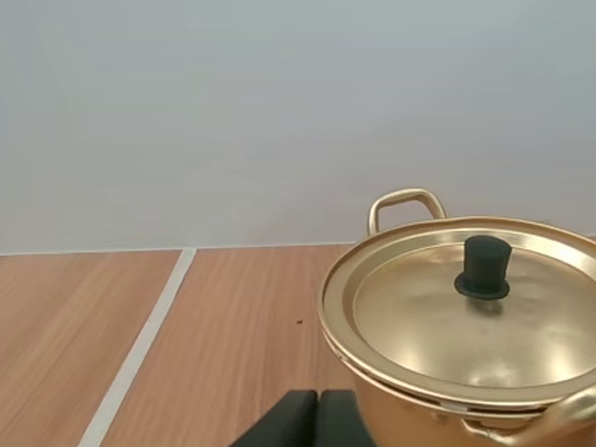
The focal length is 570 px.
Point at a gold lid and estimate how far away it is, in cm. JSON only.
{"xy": [579, 320], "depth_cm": 27.0}
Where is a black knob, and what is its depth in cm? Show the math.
Pixel: (481, 282)
Edges: (482, 298), (484, 235)
Size in the image = √((484 − 482)² + (298 − 235)²) = 63 px
Real size ≈ 3.1 cm
Depth = focal length × real size ÷ size in the image = 570 × 3.1 ÷ 63 = 28.0 cm
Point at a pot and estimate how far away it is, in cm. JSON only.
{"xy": [492, 337], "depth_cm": 25.7}
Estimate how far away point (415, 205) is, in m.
0.483
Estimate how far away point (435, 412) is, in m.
0.230
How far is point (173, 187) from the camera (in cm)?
46.9
